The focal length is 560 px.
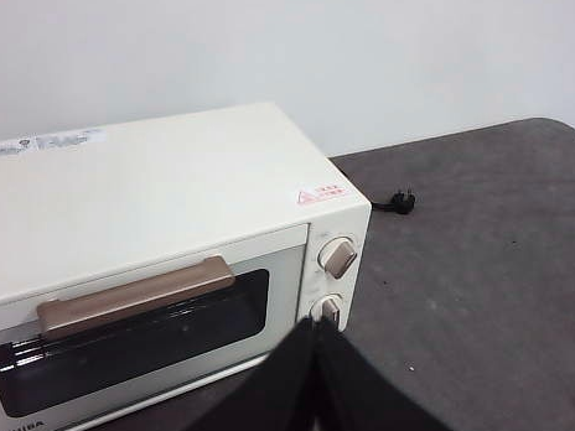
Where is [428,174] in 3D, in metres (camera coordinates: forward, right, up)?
(0.914, 0.231, 0.068)

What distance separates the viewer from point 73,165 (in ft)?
1.657

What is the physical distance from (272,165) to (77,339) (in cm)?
22.2

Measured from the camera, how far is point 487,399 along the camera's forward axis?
57.8 centimetres

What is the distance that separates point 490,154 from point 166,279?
735mm

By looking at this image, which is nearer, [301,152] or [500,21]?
[301,152]

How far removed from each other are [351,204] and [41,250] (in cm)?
24.5

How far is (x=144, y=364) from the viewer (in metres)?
0.492

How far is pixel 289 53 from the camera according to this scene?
0.788 metres

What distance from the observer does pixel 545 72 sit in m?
1.040

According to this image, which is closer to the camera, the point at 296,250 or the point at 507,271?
the point at 296,250

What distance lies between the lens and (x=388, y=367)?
60.4 cm

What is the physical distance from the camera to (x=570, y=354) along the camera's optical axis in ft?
2.072

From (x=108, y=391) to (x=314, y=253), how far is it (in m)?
0.214

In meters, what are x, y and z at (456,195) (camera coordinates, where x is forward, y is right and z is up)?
(0.873, 0.266, 0.032)

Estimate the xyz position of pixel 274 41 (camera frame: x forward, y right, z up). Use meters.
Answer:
(0.767, -0.017, 0.236)

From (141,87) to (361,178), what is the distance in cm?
35.8

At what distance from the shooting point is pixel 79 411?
1.606 ft

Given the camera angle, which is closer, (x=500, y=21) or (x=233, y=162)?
(x=233, y=162)

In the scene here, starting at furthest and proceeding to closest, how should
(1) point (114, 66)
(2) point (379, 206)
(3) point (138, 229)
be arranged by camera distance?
(2) point (379, 206) > (1) point (114, 66) > (3) point (138, 229)

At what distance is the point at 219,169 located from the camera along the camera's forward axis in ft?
1.697

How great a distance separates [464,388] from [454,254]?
218 mm

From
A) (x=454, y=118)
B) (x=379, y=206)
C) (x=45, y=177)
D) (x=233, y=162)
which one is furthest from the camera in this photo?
(x=454, y=118)
